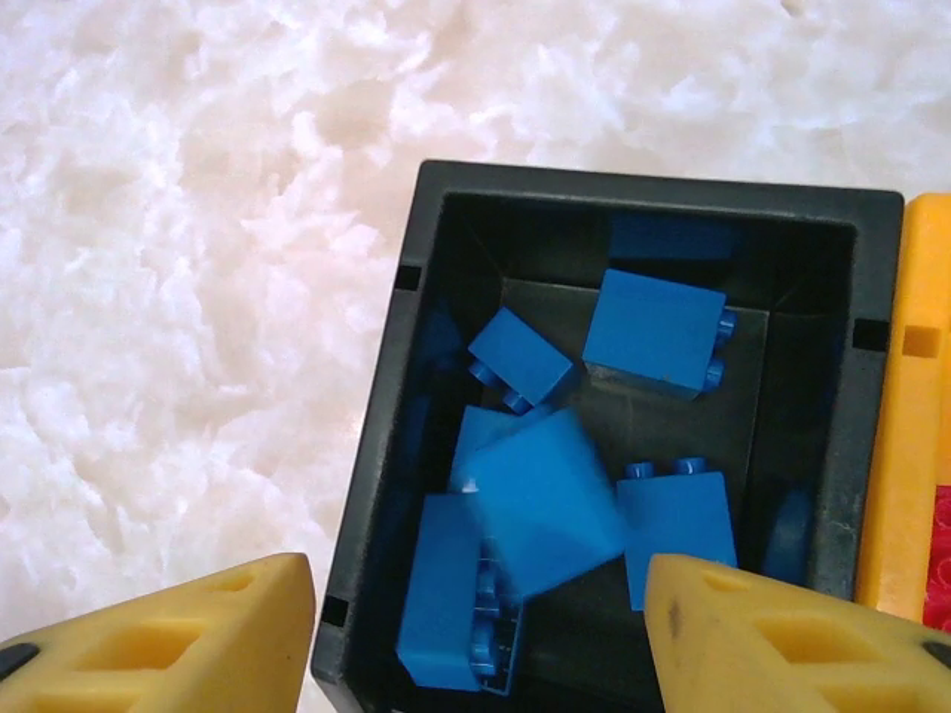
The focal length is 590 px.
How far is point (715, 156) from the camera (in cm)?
22.2
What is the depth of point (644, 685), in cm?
19.7
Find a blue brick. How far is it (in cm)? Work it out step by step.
Position in the image: (656, 333)
Endpoints: (592, 319), (716, 348)
Span in the image = √((716 - 592)² + (348 - 319)²) = 127 px
True span ≈ 3.9 cm
Depth = focal length · true span / span in the image = 590 · 3.9 / 127 = 18.1 cm
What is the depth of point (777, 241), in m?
0.15
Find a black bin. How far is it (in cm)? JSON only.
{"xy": [804, 260], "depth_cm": 15.8}
